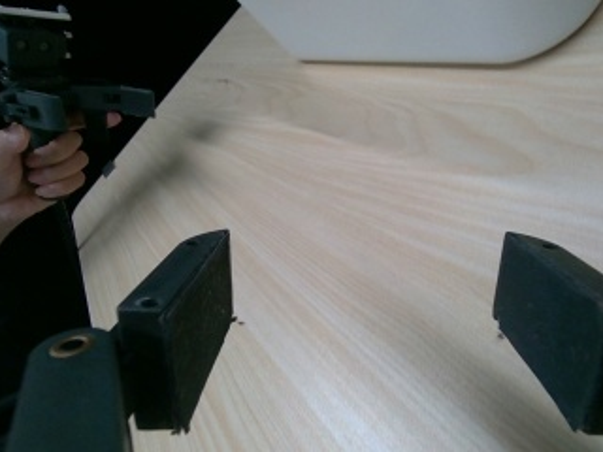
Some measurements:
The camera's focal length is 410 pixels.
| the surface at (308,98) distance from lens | 320 millimeters |
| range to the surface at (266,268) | 239 millimeters |
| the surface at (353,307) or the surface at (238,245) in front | the surface at (353,307) |
